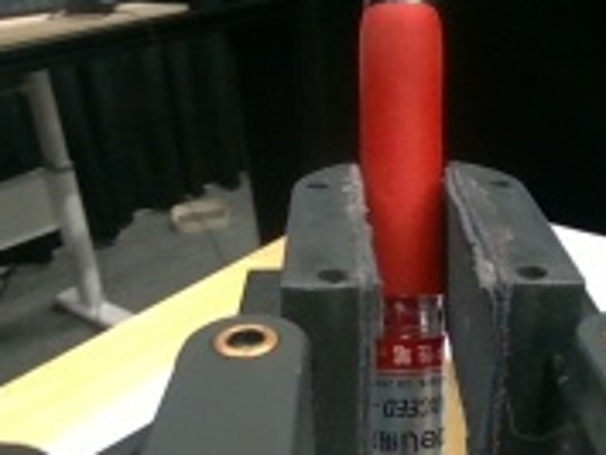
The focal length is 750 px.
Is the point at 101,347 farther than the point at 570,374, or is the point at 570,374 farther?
the point at 101,347

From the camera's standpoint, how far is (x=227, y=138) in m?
2.564

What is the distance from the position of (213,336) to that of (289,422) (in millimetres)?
16

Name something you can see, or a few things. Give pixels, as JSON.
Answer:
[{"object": "pen", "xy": [402, 124]}]

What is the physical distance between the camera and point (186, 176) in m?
2.462

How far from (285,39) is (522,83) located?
45.2 centimetres

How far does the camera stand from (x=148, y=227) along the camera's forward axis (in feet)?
7.818

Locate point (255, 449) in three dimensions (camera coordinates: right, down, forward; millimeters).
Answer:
(-4, 18, 60)

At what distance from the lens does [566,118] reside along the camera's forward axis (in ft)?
3.774

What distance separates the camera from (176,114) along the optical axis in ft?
7.792

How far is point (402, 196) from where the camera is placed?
0.339 ft

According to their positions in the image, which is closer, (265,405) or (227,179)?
(265,405)

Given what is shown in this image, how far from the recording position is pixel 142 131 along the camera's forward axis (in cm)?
229.3

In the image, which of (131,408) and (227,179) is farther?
(227,179)

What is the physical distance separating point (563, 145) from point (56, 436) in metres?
0.979

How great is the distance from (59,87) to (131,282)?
550 mm

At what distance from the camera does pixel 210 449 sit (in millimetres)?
61

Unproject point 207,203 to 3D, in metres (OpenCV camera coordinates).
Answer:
(-0.313, -0.075, 2.515)
